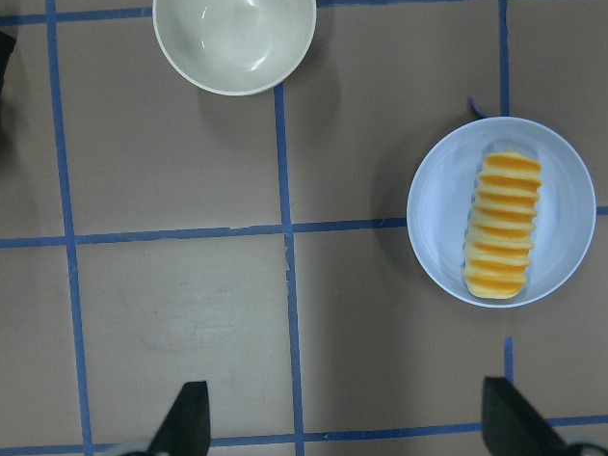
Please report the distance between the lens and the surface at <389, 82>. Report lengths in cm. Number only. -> 47.8
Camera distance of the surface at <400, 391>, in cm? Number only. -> 50.4
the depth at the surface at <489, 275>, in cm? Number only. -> 45.2
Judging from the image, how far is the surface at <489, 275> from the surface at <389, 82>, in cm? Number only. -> 22.8
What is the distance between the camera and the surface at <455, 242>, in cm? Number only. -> 48.8
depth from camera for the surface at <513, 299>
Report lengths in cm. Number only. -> 47.6
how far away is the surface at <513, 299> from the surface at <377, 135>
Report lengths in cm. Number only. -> 22.9
